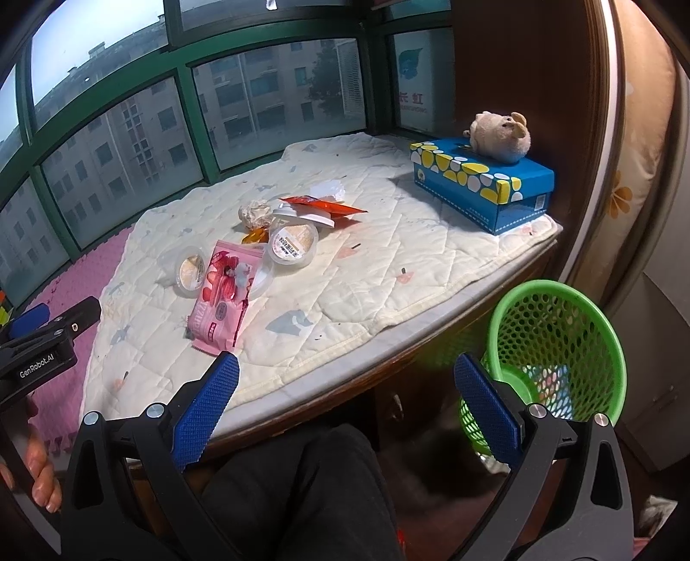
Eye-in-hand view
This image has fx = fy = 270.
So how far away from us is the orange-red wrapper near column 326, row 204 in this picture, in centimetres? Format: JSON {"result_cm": 34.8}
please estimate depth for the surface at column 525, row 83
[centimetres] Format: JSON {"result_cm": 28.4}
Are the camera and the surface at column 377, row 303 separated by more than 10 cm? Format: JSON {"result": true}
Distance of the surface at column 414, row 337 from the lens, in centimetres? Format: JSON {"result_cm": 26.2}
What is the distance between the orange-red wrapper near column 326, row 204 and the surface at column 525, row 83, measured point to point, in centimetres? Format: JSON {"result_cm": 41.4}
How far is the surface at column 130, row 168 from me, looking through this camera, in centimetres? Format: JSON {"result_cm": 56.9}
